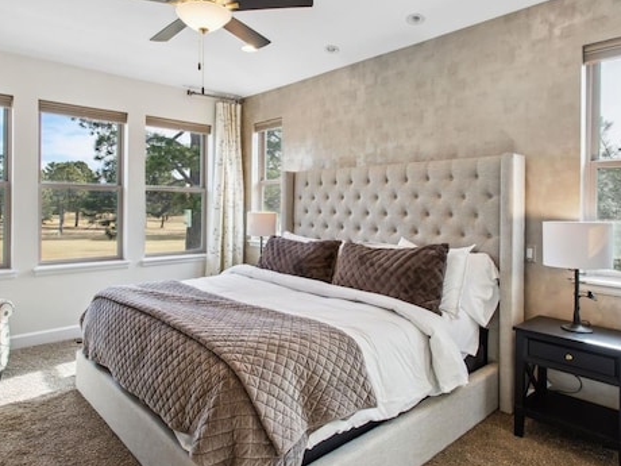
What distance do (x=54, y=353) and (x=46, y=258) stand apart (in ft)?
3.18

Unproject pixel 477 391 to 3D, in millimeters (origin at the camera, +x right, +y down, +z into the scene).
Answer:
(1022, 976, 2747)

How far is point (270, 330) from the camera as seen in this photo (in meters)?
2.05

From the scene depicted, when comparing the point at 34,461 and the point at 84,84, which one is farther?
the point at 84,84

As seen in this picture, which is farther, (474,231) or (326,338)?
(474,231)

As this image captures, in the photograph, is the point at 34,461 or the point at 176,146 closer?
the point at 34,461

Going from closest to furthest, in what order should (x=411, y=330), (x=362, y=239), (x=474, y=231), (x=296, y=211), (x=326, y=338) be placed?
(x=326, y=338) < (x=411, y=330) < (x=474, y=231) < (x=362, y=239) < (x=296, y=211)

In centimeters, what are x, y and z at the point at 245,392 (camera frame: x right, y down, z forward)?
(-25, 60, 162)

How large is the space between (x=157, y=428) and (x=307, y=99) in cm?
360

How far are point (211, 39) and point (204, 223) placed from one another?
8.01 feet

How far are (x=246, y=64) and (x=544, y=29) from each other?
250 centimetres

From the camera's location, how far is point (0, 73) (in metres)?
3.61

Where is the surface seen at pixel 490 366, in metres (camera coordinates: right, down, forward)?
(1.20, 0.90, 2.99)

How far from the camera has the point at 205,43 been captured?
3.55m

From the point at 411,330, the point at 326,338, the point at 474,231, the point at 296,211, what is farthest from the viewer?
the point at 296,211

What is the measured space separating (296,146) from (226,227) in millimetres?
1341

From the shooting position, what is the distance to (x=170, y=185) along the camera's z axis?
4981mm

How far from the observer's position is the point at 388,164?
382 cm

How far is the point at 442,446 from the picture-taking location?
8.06ft

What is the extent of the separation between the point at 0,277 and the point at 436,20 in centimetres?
429

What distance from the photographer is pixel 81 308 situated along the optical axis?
4235 millimetres

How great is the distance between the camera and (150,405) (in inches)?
79.5

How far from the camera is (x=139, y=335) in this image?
225cm
